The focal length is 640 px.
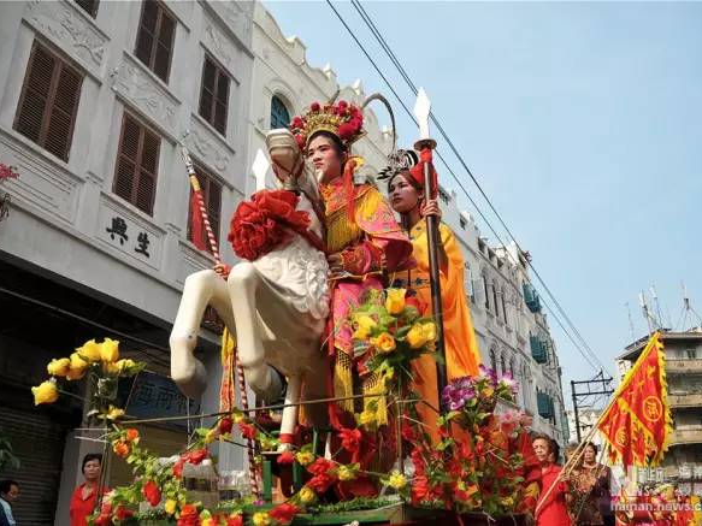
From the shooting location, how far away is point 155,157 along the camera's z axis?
10.7 metres

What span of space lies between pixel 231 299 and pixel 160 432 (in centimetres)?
862

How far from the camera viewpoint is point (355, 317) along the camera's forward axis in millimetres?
2788

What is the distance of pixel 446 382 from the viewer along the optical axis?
3.79 m

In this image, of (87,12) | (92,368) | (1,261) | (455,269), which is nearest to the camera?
(92,368)

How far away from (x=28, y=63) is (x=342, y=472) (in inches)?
321

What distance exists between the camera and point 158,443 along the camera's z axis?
1016 cm

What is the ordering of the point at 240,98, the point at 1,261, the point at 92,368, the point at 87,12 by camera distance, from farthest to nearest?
the point at 240,98 → the point at 87,12 → the point at 1,261 → the point at 92,368

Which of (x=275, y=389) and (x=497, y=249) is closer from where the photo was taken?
(x=275, y=389)

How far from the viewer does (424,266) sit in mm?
4694

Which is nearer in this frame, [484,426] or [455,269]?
[484,426]

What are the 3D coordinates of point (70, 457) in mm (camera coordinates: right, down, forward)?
(-4503, 3131, 10226)

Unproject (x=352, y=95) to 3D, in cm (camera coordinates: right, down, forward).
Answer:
(3, -494, 1894)

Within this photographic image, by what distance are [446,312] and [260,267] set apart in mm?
1565

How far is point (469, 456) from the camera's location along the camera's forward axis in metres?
3.22

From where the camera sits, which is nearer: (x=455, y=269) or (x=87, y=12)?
(x=455, y=269)

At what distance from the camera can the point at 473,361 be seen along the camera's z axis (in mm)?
4344

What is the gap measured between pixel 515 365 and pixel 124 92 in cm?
2020

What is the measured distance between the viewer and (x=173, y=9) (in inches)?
472

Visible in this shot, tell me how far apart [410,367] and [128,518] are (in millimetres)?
1481

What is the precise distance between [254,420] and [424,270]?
71.5 inches

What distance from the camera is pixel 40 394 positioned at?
3203mm

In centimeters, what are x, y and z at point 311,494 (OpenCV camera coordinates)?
(-17, 97, 270)
